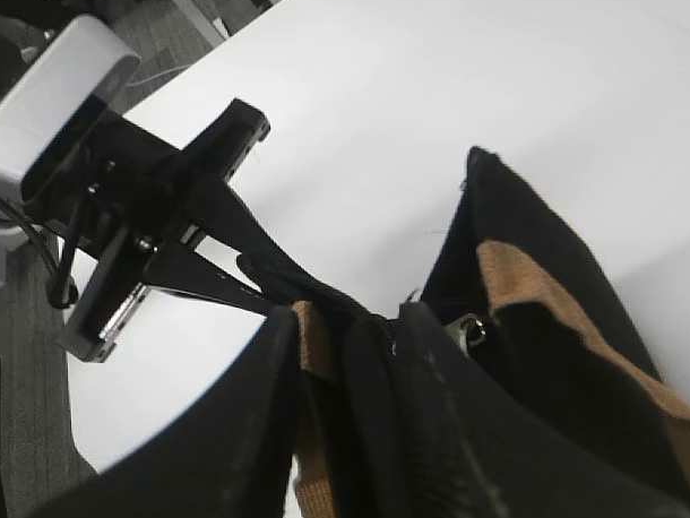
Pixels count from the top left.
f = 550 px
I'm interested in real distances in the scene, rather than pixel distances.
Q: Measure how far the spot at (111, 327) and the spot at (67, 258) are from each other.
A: 3.9 cm
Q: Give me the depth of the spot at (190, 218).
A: 27.9 cm
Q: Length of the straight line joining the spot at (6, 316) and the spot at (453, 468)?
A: 209.3 cm
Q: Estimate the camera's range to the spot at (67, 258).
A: 26.4 cm
